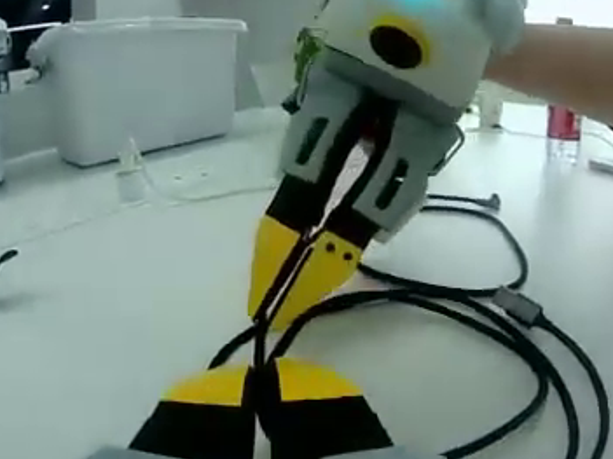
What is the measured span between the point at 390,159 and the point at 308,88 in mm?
55

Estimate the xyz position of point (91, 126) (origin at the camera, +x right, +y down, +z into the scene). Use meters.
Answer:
(-0.347, -0.161, 0.507)

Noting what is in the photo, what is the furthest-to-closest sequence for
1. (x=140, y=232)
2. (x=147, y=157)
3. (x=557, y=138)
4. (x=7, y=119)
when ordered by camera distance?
1. (x=7, y=119)
2. (x=147, y=157)
3. (x=557, y=138)
4. (x=140, y=232)

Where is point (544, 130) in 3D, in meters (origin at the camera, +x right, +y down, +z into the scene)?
(0.597, -0.221, 0.752)

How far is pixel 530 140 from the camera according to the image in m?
0.646

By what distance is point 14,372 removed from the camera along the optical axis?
0.140 m

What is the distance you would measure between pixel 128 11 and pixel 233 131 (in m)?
2.271

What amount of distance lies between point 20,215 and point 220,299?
31.0cm

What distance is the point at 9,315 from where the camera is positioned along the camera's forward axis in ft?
0.594

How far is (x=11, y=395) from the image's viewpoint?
12.6cm

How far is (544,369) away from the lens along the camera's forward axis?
0.147m

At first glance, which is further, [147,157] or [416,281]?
[147,157]

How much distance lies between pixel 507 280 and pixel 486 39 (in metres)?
0.164

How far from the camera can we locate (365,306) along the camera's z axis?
0.701 ft

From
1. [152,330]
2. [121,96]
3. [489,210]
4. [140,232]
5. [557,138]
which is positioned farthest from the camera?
[121,96]

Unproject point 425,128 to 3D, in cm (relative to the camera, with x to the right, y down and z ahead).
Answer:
(5.9, -4.8, 17.0)

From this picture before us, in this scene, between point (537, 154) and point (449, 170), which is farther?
point (537, 154)

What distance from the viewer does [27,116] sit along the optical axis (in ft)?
2.211

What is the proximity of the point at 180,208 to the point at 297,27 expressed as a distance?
282.8 centimetres

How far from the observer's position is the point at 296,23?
8.770 feet

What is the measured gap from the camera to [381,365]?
0.554 ft

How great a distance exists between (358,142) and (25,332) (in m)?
0.227
